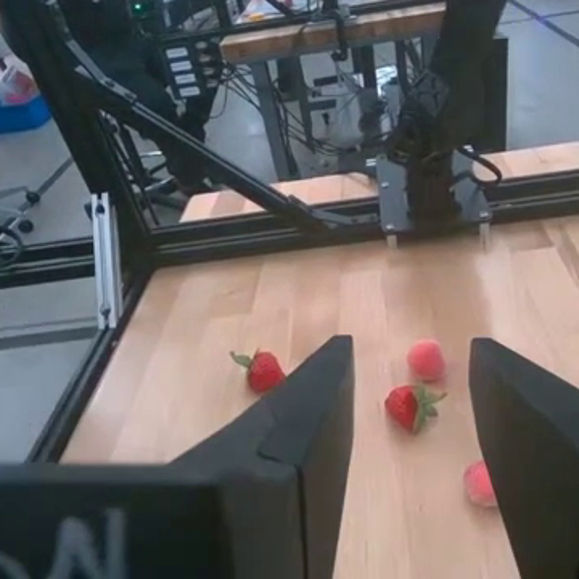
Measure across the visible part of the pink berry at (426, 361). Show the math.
Physical size ≈ 3.5 cm
Edge pixels: (426, 340), (426, 381)
Apparent size = 381 - 340 = 41 px
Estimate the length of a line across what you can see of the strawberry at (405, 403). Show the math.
Physical size ≈ 4.2 cm
Edge pixels: (388, 396), (436, 416)
Apparent size = √((436 - 388)² + (416 - 396)²) = 52 px
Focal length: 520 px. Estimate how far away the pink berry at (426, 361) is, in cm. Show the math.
Depth = focal length × physical size / apparent size = 520 × 3.5 / 41 = 44.4 cm
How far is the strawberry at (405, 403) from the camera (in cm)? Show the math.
Depth = focal length × physical size / apparent size = 520 × 4.2 / 52 = 42.0 cm
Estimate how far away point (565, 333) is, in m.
0.463
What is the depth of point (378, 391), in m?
0.441
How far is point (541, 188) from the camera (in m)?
0.638
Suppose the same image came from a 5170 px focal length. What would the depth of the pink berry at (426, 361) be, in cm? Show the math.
Depth = focal length × physical size / apparent size = 5170 × 3.5 / 41 = 441.3 cm
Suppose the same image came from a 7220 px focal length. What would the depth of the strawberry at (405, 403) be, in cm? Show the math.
Depth = focal length × physical size / apparent size = 7220 × 4.2 / 52 = 583.2 cm
